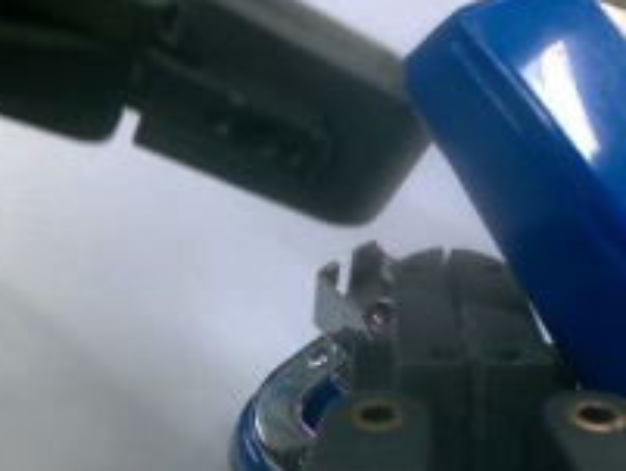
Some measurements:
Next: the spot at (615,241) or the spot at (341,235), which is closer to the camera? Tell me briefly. The closer one is the spot at (615,241).
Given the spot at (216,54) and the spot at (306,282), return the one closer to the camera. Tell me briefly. The spot at (216,54) is closer to the camera.
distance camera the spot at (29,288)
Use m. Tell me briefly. It's about 0.176 m away.
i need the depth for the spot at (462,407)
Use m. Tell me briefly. I'd say 0.069 m.
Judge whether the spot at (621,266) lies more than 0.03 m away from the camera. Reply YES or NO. YES
